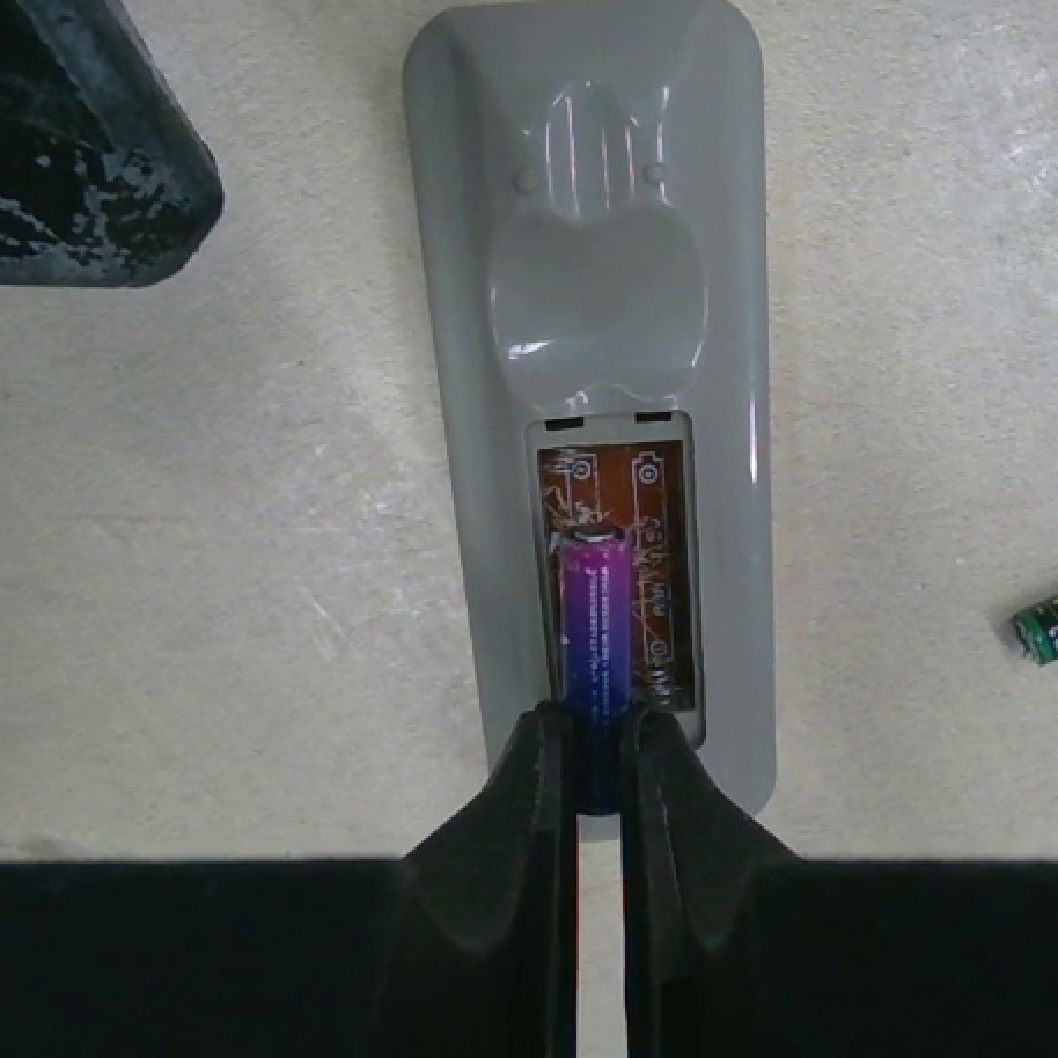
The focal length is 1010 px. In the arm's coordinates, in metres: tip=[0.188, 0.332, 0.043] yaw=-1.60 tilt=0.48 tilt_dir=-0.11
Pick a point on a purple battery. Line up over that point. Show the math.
Purple battery: at (589, 552)
Spot straight below the gripper: (599, 612)
Offset right in the image ≈ -0.002 m
Offset up in the image ≈ 0.025 m
Image right, in the arm's axes = (cos(yaw), sin(yaw)) = (cos(-1.60), sin(-1.60)) = (-0.029, -1.000)
Image up, in the arm's axes = (-sin(yaw), cos(yaw)) = (1.000, -0.029)
Move = offset right × image right + offset up × image up = -0.002 × (-0.029, -1.000) + 0.025 × (1.000, -0.029) = (0.025, 0.001) m
Target = tip + move = (0.188, 0.332) + (0.025, 0.001) = (0.213, 0.333) m
Length of the move = √(0.025² + 0.001²) = 0.025 m
Lined up before the move (within 0.02 m)? 0.025 ≥ 0.02, so no
